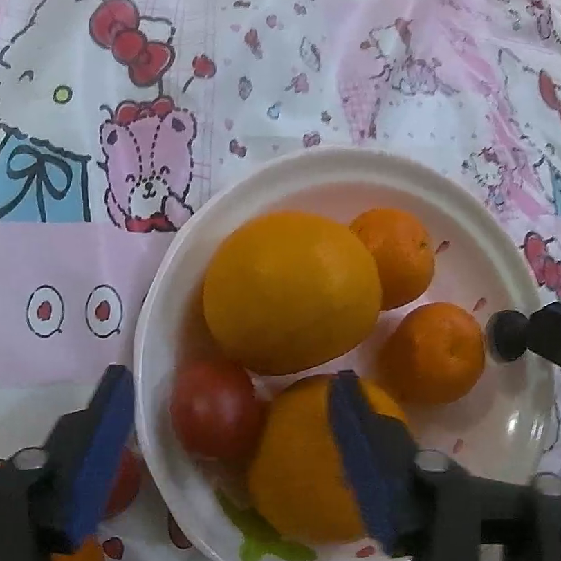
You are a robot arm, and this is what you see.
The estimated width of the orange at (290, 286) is 6 cm.
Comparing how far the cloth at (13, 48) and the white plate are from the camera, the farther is the white plate.
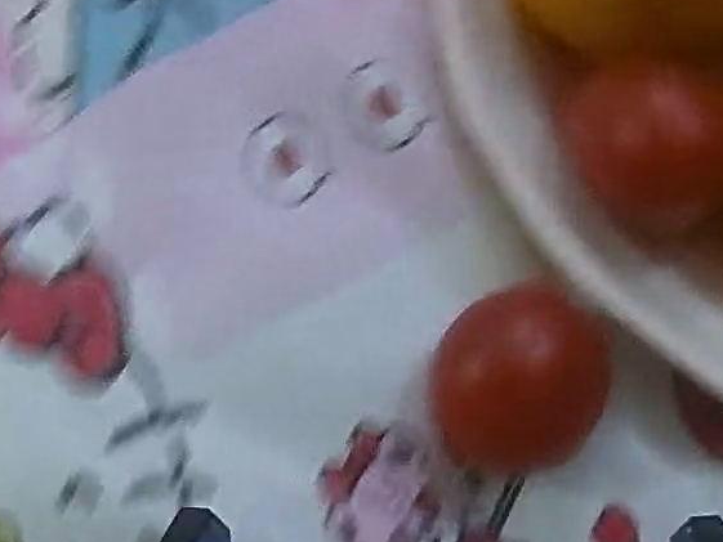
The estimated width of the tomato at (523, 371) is 3 cm.
